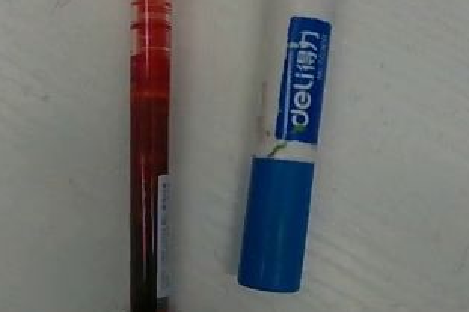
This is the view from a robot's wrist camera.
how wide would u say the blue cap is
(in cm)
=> 1.5
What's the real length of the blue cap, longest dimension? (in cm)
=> 3.1
